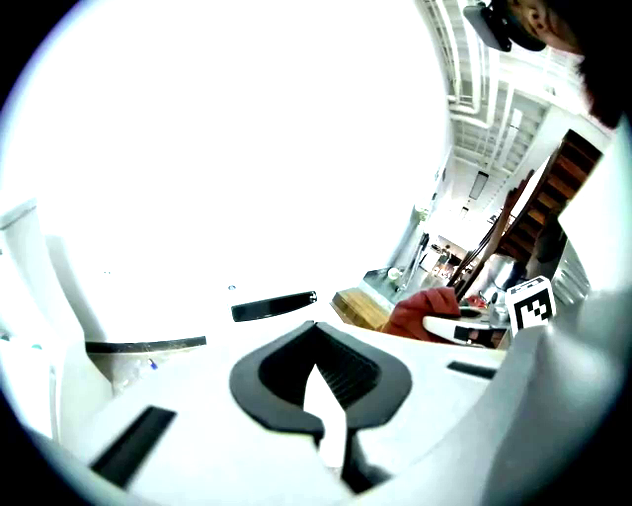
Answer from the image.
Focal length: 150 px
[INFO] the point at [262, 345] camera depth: 7.3 cm
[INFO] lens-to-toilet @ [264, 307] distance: 37.8 cm
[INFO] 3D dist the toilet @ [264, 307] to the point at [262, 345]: 33.8 cm
